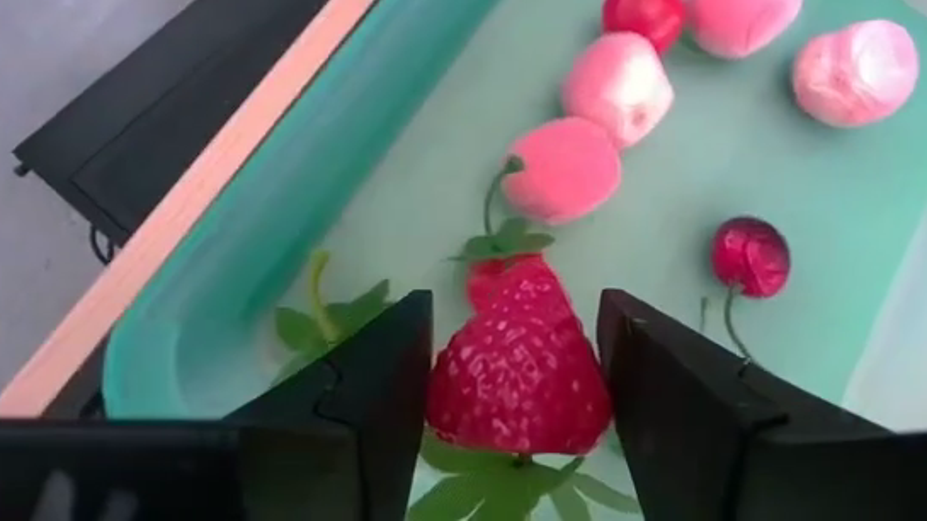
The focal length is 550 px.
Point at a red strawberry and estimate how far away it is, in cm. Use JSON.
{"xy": [519, 400], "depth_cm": 8.7}
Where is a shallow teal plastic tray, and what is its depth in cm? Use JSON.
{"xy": [364, 177], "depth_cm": 15.9}
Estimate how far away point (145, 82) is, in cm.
48.7
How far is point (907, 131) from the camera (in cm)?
19.9
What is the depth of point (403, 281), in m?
0.16
